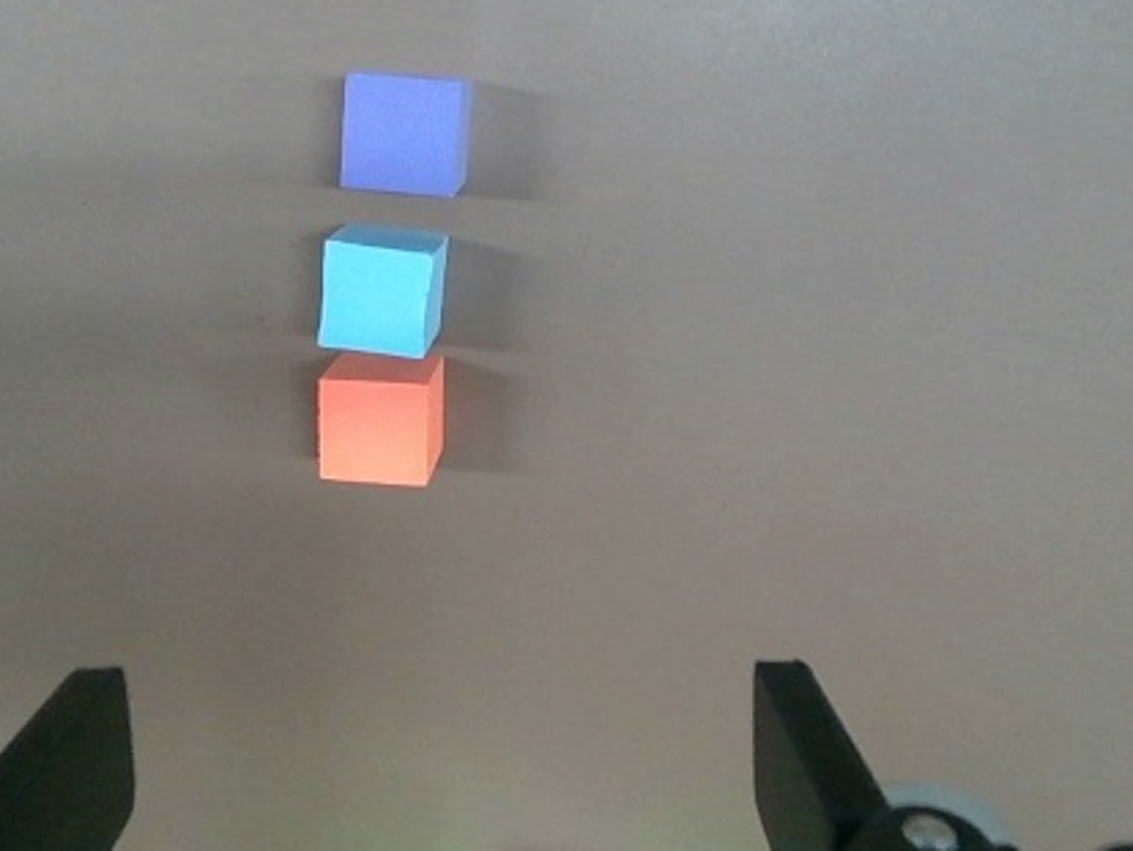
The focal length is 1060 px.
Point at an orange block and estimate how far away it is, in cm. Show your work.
Pixel: (381, 403)
Edge pixels: (377, 482), (382, 356)
Size in the image = sqrt((382 - 377)^2 + (482 - 356)^2) = 126 px
Actual size ≈ 7.1 cm
Distance = focal length * actual size / size in the image = 1060 * 7.1 / 126 = 59.7 cm
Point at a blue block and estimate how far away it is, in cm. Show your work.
Pixel: (406, 121)
Edge pixels: (342, 129), (465, 138)
Size in the image = sqrt((465 - 342)^2 + (138 - 129)^2) = 123 px
Actual size ≈ 6.4 cm
Distance = focal length * actual size / size in the image = 1060 * 6.4 / 123 = 55.2 cm
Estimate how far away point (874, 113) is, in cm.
58.5
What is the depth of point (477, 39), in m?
0.594
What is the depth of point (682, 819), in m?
0.699
